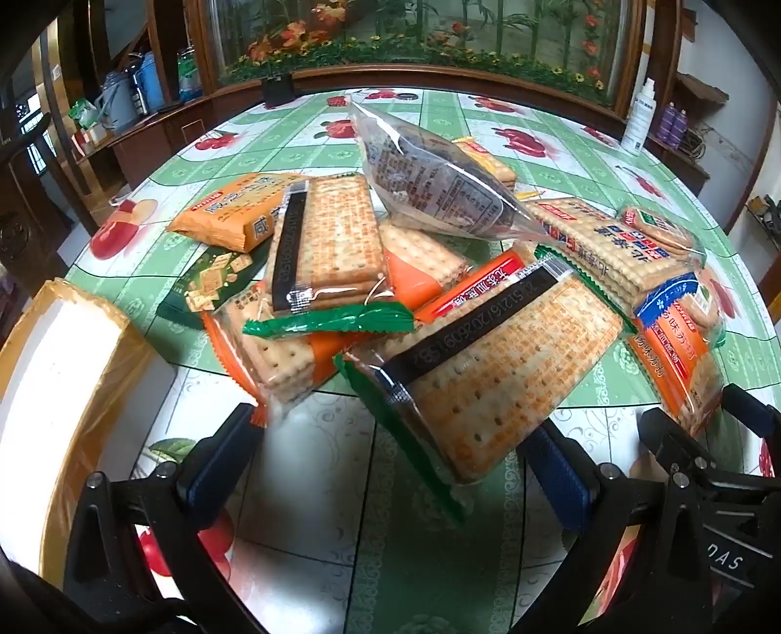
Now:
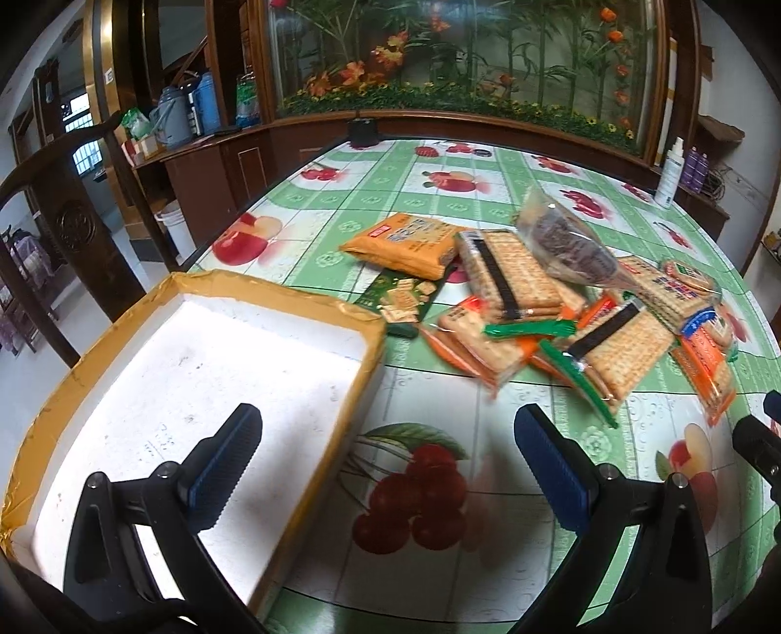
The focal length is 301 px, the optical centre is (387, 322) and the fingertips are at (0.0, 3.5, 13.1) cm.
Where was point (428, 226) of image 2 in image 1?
[268, 184]
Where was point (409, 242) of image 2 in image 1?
[226, 209]
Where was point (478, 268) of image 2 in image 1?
[274, 234]
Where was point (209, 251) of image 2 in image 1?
[87, 248]
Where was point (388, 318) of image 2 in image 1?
[190, 306]
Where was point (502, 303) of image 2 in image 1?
[271, 284]
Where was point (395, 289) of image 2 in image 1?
[208, 269]
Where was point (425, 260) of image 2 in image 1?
[229, 230]
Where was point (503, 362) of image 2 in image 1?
[275, 370]
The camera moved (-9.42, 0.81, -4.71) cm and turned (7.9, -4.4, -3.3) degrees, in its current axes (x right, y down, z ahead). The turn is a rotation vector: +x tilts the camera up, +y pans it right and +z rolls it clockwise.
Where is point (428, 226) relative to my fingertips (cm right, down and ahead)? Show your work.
Same point in image 1: (268, 184)
Lens distortion: too large to triangulate
Depth by eye: about 23.7 cm
Right of the camera: about 3.4 cm
Down from the camera: about -7.9 cm
Offset = (right, down, depth) - fingertips = (3.4, -7.9, 23.7) - (0.0, 3.5, 13.1) = (3.4, -11.4, 10.6) cm
Would closing now pinch that exact spot? no
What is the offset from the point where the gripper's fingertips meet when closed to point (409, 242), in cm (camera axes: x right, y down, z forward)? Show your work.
Same point in image 1: (226, 209)
Lens distortion: too large to triangulate
Depth by eye: about 21.1 cm
Right of the camera: about 1.6 cm
Down from the camera: about -5.8 cm
Offset = (right, down, depth) - fingertips = (1.6, -5.8, 21.1) - (0.0, 3.5, 13.1) = (1.6, -9.3, 8.0) cm
Would closing now pinch that exact spot? no
